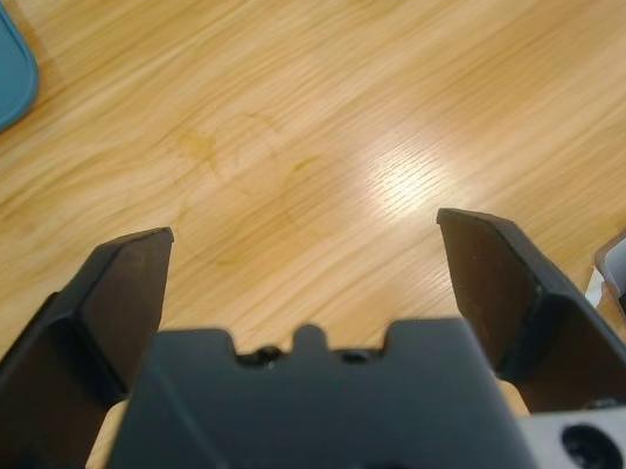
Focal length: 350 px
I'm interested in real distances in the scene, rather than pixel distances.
The estimated distance from pixel (81, 131) to pixel (241, 392) is 25.1 cm.
Pixel (384, 394) lies at a distance from pixel (556, 418) of about 2.4 cm.
Between pixel (556, 418) and pixel (526, 37), the lens is nearest to pixel (556, 418).
Comparing pixel (81, 131) with pixel (13, 468), the nearer to the camera is pixel (13, 468).
